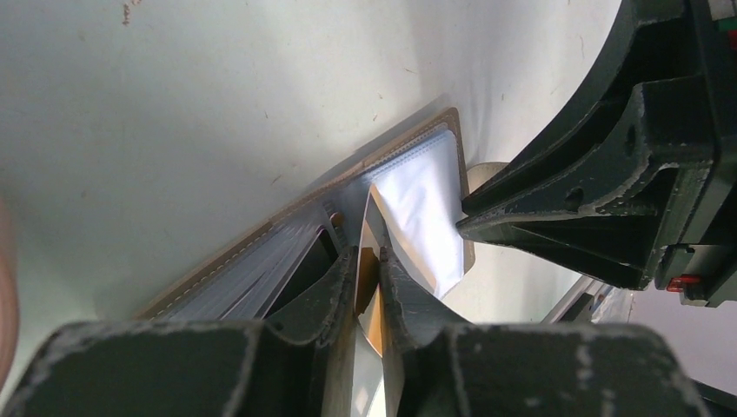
How far away from the viewer does point (141, 183) sit? Use cm.
10.4 cm
I want to know how far point (87, 115) is from the camera. Use cm.
9.2 cm
How far back from the lens is point (361, 368)? Use cm.
17.3 cm
In three-dimensional space, how far apart are point (87, 115) and point (257, 268)? Use cm.
6.5 cm
What depth would a depth sensor at the camera report for point (288, 311)? Use cm.
8.3 cm
